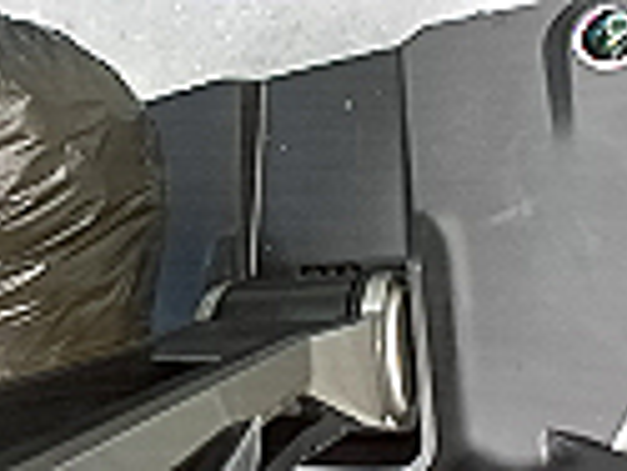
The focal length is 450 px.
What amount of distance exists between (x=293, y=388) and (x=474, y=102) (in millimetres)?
318

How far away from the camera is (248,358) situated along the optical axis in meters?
0.21

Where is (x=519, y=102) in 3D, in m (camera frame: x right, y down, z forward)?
(0.188, -0.122, 0.404)

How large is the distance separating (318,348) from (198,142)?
358 millimetres

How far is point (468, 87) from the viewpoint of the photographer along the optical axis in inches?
16.64

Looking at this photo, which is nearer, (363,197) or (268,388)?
(268,388)

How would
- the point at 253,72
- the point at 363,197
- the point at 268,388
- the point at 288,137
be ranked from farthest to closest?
the point at 253,72
the point at 288,137
the point at 363,197
the point at 268,388

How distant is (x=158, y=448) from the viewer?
0.16m

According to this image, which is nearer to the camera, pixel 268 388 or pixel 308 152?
pixel 268 388

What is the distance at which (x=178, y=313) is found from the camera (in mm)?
527

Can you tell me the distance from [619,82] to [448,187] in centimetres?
16.6

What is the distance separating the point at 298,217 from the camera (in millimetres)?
510

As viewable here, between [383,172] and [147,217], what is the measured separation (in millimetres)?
245

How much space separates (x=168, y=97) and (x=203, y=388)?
468 millimetres

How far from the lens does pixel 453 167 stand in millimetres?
420

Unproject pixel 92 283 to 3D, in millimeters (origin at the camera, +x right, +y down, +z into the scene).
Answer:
(-139, 30, 296)

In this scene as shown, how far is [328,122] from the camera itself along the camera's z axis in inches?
20.17

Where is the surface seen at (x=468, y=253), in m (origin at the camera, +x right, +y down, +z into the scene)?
(0.141, 0.016, 0.404)

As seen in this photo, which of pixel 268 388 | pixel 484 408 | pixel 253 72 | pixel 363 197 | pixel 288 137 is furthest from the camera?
pixel 253 72

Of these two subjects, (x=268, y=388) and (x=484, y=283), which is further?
(x=484, y=283)

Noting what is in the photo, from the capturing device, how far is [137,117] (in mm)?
315

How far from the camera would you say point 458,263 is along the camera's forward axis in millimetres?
405

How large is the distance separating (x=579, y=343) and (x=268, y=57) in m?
0.62
